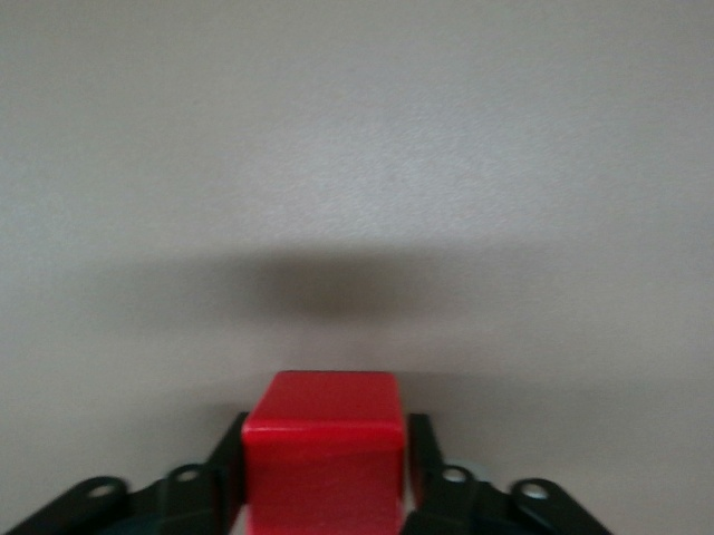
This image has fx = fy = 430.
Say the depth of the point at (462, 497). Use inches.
It's about 4 in away.
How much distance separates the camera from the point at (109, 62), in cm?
Its depth is about 17 cm.
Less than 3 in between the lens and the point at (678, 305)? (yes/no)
No
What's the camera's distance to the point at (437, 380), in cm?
It's 18 cm away.
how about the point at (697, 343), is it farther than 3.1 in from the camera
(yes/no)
Yes
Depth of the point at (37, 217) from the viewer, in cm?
About 17 cm from the camera.
